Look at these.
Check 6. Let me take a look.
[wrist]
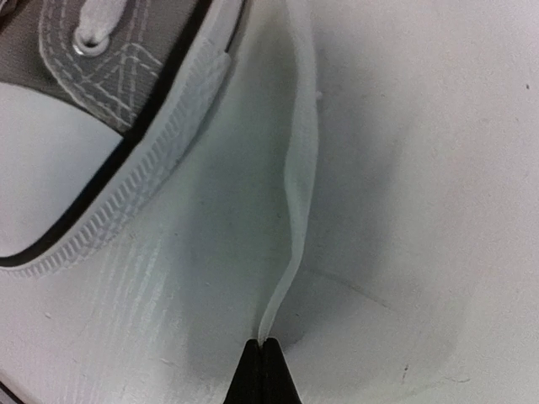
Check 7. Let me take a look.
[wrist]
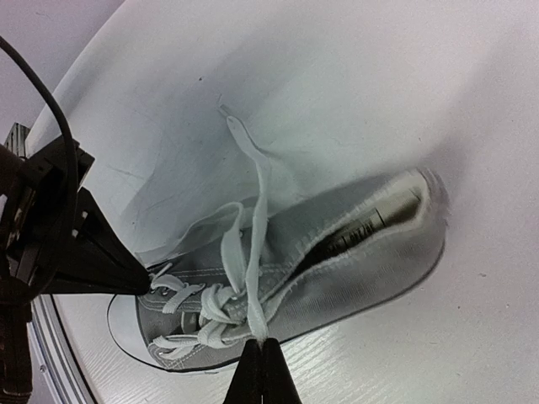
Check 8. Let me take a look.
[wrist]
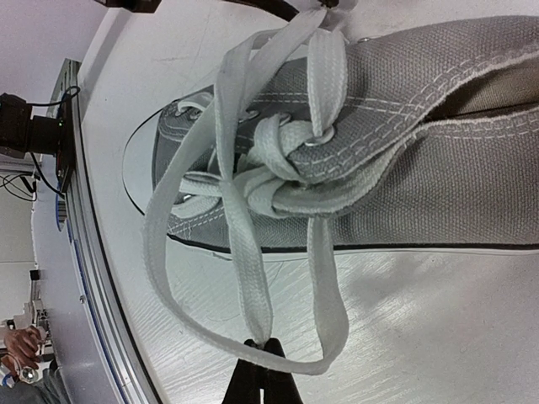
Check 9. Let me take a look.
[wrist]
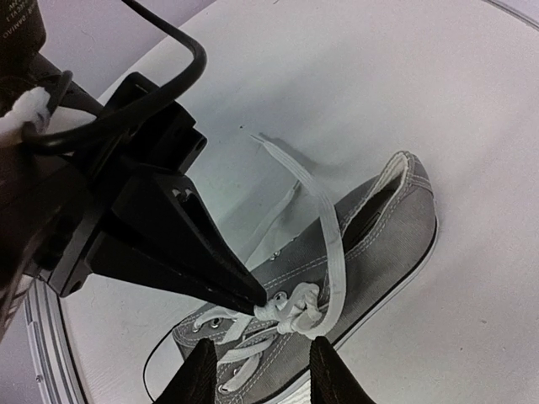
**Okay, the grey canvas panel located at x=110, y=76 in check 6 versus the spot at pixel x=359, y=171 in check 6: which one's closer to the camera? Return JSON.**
{"value": "grey canvas panel located at x=110, y=76 in check 6"}

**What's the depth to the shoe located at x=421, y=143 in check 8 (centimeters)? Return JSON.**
{"value_cm": 6.8}

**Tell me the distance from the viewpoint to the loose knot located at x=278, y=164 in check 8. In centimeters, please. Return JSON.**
{"value_cm": 7.6}

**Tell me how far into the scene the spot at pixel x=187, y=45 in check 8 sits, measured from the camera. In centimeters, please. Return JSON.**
{"value_cm": 21.3}

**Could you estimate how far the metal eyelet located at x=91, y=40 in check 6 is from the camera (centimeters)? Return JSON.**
{"value_cm": 5.3}

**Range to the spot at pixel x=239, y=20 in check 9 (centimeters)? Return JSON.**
{"value_cm": 39.8}

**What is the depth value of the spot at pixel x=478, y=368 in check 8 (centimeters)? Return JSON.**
{"value_cm": 8.2}

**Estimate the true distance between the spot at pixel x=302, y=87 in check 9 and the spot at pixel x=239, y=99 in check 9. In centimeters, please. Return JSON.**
{"value_cm": 7.4}

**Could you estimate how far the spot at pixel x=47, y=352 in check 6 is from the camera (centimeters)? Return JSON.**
{"value_cm": 10.4}

